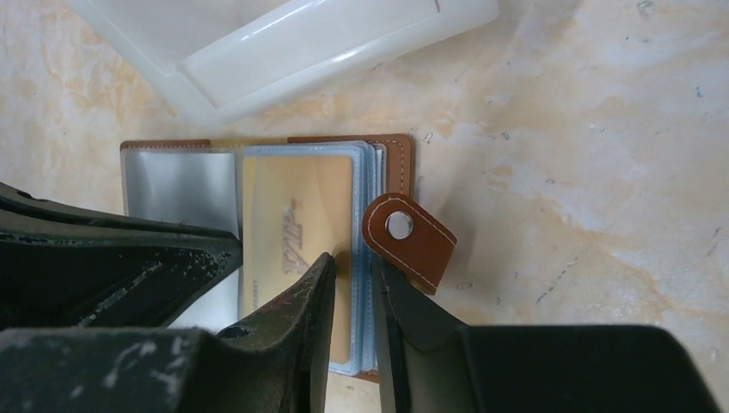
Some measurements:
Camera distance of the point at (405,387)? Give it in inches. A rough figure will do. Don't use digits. Three inches
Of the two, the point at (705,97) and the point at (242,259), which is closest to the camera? The point at (705,97)
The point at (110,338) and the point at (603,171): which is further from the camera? The point at (603,171)
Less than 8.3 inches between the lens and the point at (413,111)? Yes
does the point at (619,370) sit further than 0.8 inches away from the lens Yes
